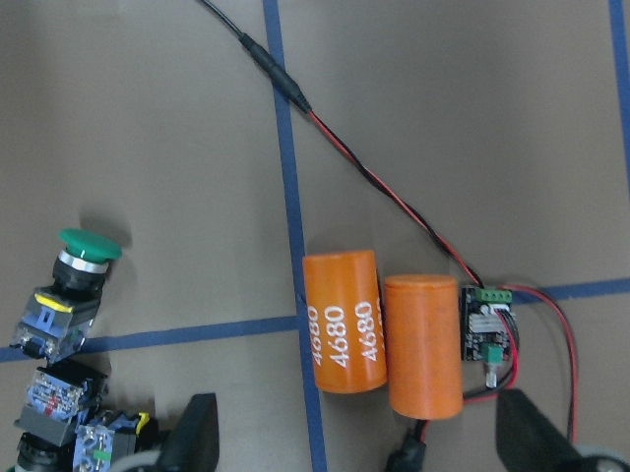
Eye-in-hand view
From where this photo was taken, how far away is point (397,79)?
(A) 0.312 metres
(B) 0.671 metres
(A) 0.312 metres
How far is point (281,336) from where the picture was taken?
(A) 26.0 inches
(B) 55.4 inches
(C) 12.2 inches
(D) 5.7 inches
(C) 12.2 inches
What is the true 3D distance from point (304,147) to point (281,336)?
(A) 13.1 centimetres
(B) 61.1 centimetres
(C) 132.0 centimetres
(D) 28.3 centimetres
(A) 13.1 centimetres
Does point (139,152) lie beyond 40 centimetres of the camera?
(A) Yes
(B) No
(B) No
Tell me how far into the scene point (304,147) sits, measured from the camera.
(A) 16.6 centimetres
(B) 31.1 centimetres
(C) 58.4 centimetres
(B) 31.1 centimetres
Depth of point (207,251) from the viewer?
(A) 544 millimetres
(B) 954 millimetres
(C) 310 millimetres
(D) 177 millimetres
(C) 310 millimetres
